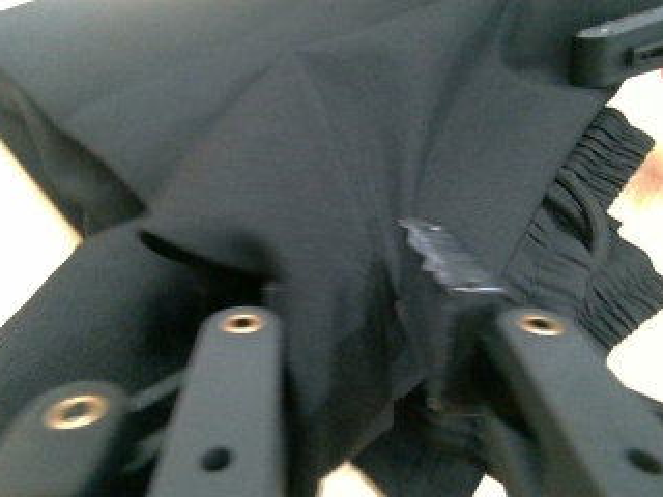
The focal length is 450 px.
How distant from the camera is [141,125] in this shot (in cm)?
13.4

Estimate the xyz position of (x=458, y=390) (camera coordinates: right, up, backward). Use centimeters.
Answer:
(2.2, -2.5, -7.9)

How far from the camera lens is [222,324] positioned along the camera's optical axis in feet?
0.250

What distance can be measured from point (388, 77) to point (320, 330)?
106 mm

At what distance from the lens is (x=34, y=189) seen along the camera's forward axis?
5.31 inches

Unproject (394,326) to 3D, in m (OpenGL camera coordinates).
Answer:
(0.015, -0.019, -0.109)

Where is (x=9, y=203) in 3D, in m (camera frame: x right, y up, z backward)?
(-0.101, 0.014, -0.137)

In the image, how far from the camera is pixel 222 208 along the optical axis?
0.350 ft

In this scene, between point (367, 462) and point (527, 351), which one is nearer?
point (527, 351)

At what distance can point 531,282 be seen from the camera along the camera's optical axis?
0.617 ft

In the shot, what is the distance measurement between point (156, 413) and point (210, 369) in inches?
0.46

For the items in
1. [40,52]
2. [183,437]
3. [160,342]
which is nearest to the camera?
[183,437]

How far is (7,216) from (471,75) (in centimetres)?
17.8

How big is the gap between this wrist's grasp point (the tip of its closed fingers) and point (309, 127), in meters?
0.041

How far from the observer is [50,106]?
131 mm

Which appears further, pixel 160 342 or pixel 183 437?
pixel 160 342

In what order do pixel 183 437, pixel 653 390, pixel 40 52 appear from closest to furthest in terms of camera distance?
pixel 183 437 → pixel 40 52 → pixel 653 390

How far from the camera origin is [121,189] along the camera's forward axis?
13.2 centimetres

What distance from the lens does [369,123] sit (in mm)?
149

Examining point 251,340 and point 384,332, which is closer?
point 251,340

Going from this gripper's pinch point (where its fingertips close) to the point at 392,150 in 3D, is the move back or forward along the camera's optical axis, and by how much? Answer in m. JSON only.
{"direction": "forward", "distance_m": 0.038}

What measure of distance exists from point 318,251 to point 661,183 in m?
0.274

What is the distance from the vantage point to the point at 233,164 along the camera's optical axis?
0.115 m

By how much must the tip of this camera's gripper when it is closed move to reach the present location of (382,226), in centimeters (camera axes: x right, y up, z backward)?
(0.8, 0.8, -1.3)

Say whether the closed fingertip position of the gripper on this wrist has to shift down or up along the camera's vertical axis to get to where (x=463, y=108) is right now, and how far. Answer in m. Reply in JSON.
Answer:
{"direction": "up", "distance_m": 0.058}

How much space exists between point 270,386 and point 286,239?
0.158 ft

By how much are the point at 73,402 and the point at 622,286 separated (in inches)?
8.92
